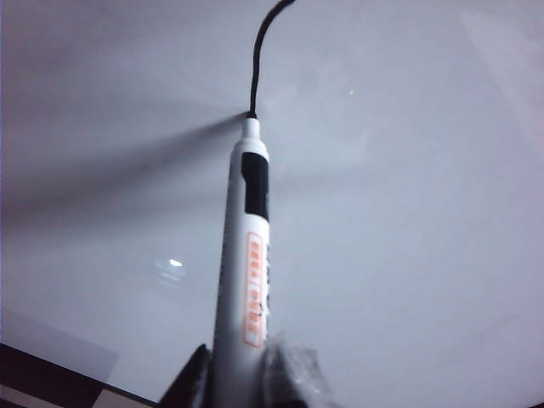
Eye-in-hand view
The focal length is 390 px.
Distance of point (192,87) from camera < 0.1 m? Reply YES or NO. NO.
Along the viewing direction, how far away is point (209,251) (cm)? About 23.4 cm.
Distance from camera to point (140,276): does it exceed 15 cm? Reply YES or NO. YES.
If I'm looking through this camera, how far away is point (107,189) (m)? About 0.217 m.
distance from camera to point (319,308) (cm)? About 24.7 cm.
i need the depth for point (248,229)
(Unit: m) About 0.111 m.
